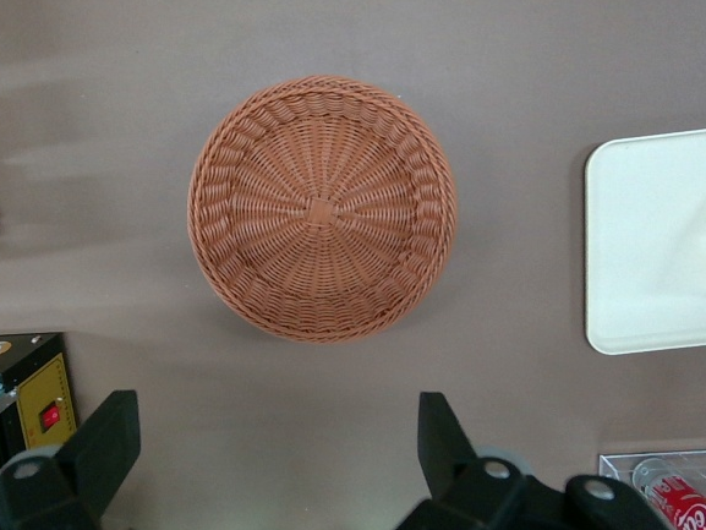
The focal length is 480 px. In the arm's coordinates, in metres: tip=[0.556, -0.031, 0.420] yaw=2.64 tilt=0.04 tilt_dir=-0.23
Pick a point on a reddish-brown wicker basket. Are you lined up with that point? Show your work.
Reddish-brown wicker basket: at (321, 214)
Where the gripper would land: (317, 230)
Offset right in the image ≈ 0.004 m
Offset up in the image ≈ 0.019 m
Image right, in the arm's axes = (cos(yaw), sin(yaw)) = (cos(2.64), sin(2.64)) = (-0.877, 0.481)
Image up, in the arm's axes = (-sin(yaw), cos(yaw)) = (-0.481, -0.877)
Move = offset right × image right + offset up × image up = 0.004 × (-0.877, 0.481) + 0.019 × (-0.481, -0.877) = (-0.013, -0.015) m
Target = tip + move = (0.556, -0.031) + (-0.013, -0.015) = (0.543, -0.046) m
Length of the move = √((-0.013)² + (-0.015)²) = 0.01985 m
Lined up (within 0.02 m)? 0.01985 < 0.02, so yes
